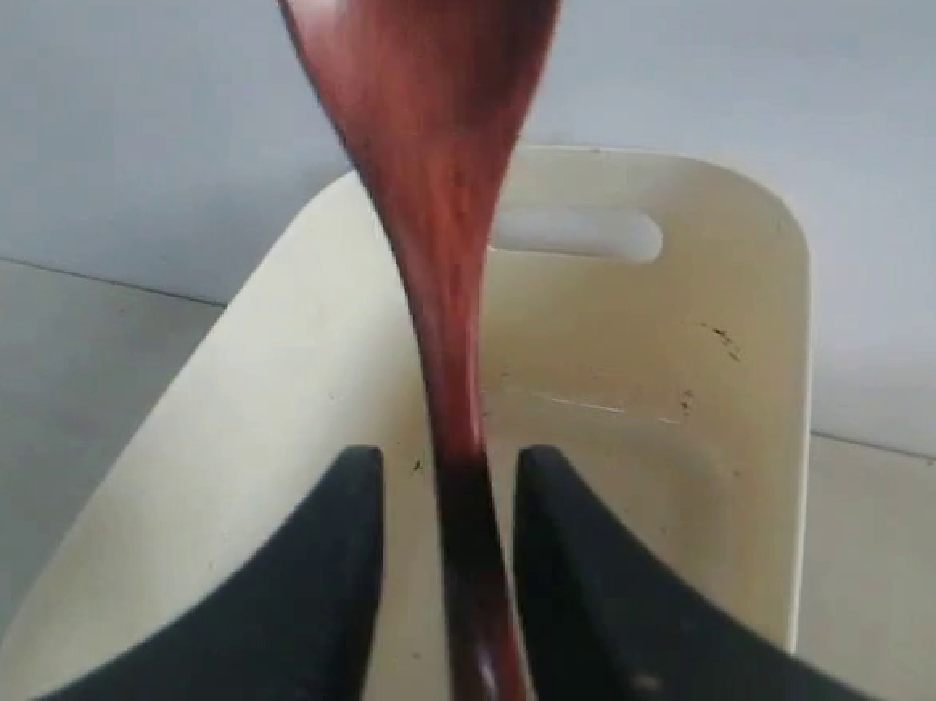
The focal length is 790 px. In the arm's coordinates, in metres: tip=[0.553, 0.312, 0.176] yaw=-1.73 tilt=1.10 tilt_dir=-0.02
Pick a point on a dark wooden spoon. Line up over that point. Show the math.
Dark wooden spoon: pixel (431, 171)
Going straight down, the gripper lands: below the picture
Error right in the picture ≈ 0.008 m
Error up in the picture ≈ 0.021 m
Picture right, in the arm's axes = (cos(yaw), sin(yaw)) = (cos(-1.73), sin(-1.73)) = (-0.159, -0.987)
Picture up, in the arm's axes = (-sin(yaw), cos(yaw)) = (0.987, -0.159)
Move = error right · picture right + error up · picture up = 0.008 · (-0.159, -0.987) + 0.021 · (0.987, -0.159) = (0.019, -0.011) m
Target = tip + move = (0.553, 0.312) + (0.019, -0.011) = (0.572, 0.301) m
Distance to move = √(0.019² + (-0.011)²) = 0.022 m
Already lined up (within 0.02 m)? 0.022 ≥ 0.02, so no
